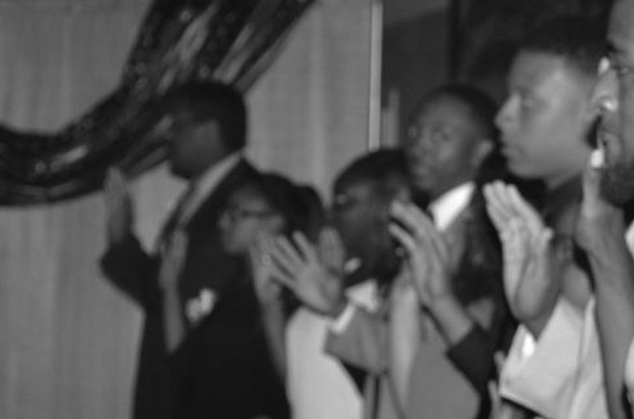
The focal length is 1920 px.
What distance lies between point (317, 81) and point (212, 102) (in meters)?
3.02

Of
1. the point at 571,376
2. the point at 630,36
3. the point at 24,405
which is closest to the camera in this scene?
the point at 630,36

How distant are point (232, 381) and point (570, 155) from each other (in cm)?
204

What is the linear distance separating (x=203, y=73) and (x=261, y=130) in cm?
37

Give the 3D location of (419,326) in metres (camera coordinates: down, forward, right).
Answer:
(0.23, 3.83, 0.21)

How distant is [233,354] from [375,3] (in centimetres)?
393

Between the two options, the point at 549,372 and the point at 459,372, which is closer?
the point at 549,372

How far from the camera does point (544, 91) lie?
126 inches

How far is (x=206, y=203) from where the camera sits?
19.3ft

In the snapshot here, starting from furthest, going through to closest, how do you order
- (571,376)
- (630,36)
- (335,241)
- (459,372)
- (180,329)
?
(180,329)
(335,241)
(459,372)
(571,376)
(630,36)

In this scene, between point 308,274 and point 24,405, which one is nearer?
point 308,274

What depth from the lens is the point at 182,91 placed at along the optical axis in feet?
19.4

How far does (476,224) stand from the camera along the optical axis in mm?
3849

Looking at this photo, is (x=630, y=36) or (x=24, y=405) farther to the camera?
(x=24, y=405)

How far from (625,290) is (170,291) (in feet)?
11.9

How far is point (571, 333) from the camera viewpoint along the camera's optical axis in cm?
285

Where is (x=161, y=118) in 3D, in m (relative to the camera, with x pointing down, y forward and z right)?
(-0.43, 9.19, -0.74)

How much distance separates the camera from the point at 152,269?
6856 mm

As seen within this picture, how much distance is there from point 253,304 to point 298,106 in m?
4.02

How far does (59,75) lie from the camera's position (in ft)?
30.7

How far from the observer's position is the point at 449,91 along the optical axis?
4138mm

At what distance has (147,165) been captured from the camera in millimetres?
9217

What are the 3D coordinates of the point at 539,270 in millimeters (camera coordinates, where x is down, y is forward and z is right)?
(90, 2833, 328)
